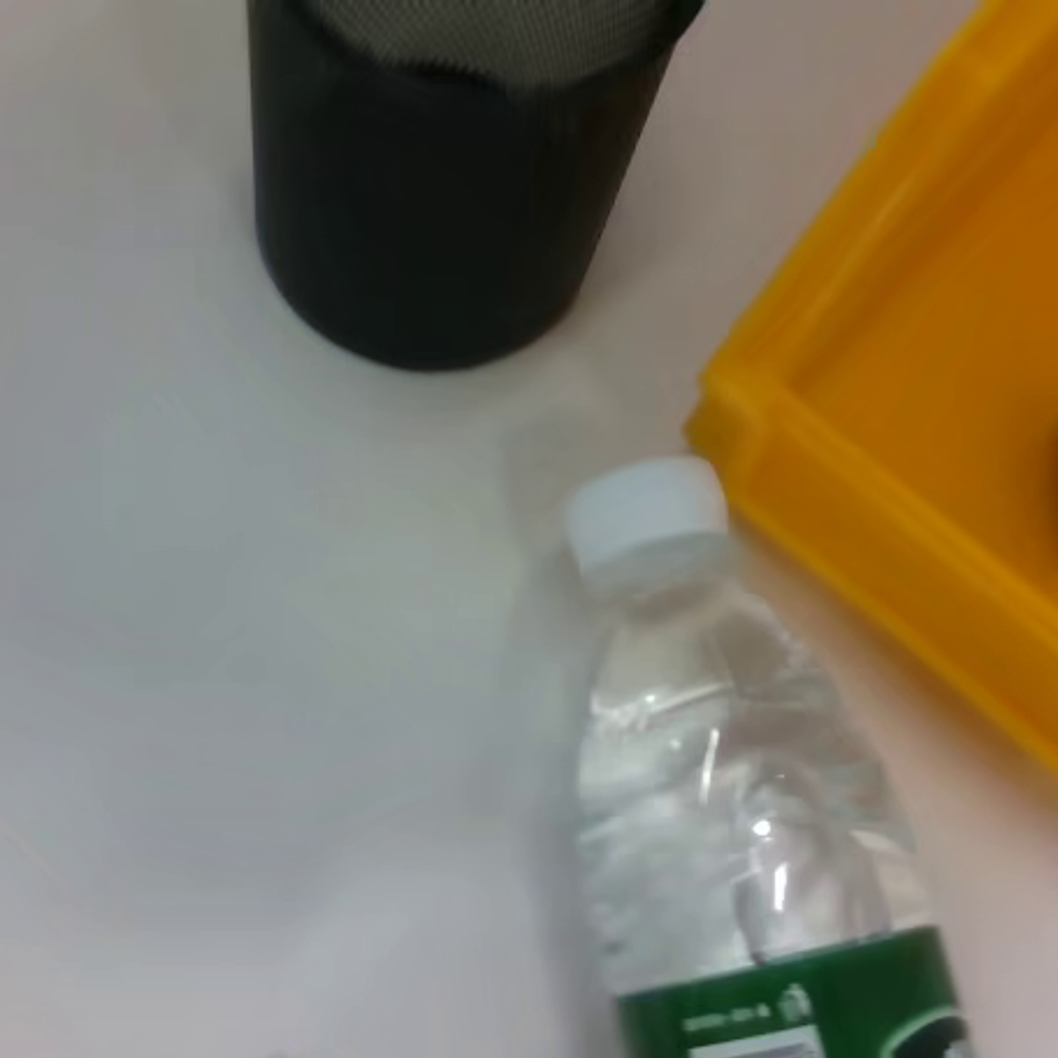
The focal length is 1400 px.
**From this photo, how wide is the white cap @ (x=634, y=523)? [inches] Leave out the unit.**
1.2

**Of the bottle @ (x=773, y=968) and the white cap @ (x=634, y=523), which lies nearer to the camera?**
bottle

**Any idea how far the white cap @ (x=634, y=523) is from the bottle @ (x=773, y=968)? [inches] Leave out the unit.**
3.3

